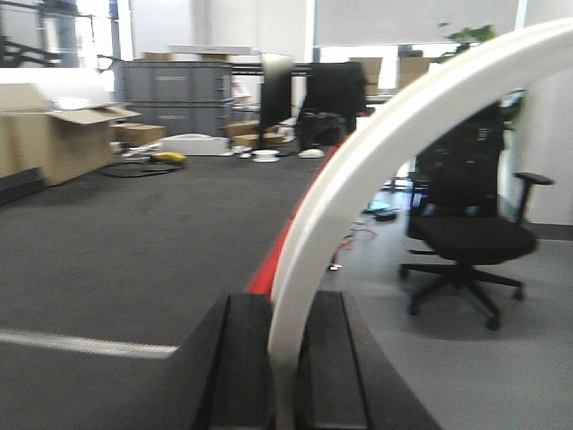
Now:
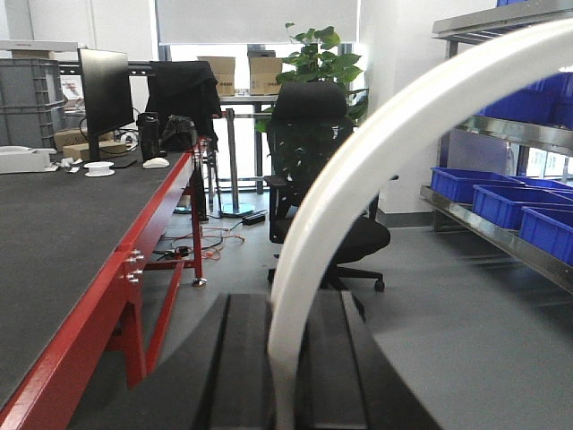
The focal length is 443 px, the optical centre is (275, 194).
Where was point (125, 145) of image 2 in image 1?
[282, 137]
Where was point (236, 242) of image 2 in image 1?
[368, 236]
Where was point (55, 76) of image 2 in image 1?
[230, 76]
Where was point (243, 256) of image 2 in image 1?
[373, 249]
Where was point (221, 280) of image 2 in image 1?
[351, 269]
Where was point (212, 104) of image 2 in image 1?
[360, 103]
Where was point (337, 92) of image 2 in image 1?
hidden
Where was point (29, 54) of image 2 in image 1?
[212, 57]
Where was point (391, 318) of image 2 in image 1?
[529, 327]
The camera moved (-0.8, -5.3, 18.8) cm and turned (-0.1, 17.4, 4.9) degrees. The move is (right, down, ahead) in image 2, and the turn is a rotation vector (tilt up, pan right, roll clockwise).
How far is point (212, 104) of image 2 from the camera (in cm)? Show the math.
Match in image 1: (360, 103)
Lens distortion: small
Corrected for the turn = (360, 103) rotated by (0.1, -17.4, -4.9) degrees = (216, 102)
Shift in x = 216 − 212 = 4 px, too small to triangulate
Estimated depth ≈ 245.0 cm
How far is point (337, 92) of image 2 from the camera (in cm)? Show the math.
Match in image 1: hidden, so can't triangulate
Estimated depth ≈ 227.5 cm
